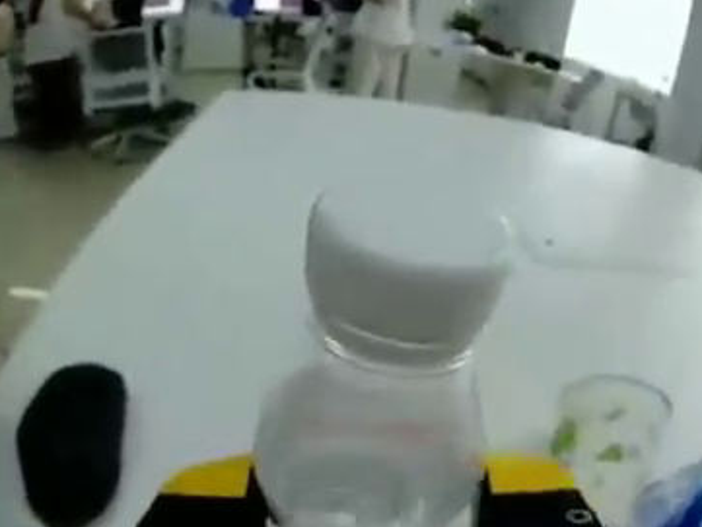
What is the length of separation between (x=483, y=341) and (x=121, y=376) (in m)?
0.262

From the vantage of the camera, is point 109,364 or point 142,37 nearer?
point 109,364

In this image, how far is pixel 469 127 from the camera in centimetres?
81.2

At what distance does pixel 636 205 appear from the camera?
607 mm

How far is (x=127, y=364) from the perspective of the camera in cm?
25.4

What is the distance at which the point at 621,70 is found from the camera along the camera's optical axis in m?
2.890

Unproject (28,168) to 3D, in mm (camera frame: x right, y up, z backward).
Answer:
(-2386, 721, -2298)

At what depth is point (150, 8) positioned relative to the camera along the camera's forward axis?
2527 mm

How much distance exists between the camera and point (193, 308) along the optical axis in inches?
12.11

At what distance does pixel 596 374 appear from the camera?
0.929ft

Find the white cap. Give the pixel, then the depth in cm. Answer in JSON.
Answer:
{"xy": [407, 271], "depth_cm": 5.7}

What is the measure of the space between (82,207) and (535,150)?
219.3 cm

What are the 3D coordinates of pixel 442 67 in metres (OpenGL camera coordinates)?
(0.695, 1.535, -2.907)

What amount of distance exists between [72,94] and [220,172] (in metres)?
2.500

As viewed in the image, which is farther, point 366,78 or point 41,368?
point 366,78

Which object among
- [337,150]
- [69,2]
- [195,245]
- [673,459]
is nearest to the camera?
[673,459]

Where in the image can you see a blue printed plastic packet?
(697, 522)

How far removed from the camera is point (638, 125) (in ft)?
7.625

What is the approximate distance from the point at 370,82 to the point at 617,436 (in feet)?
8.837
